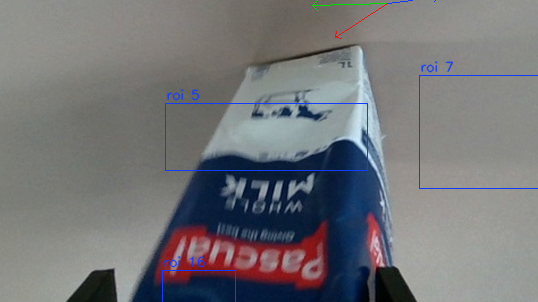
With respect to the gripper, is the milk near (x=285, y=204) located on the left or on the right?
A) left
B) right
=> B)
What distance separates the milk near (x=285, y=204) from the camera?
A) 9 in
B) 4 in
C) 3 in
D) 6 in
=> D)
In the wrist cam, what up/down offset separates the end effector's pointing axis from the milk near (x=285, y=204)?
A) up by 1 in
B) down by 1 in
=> A)
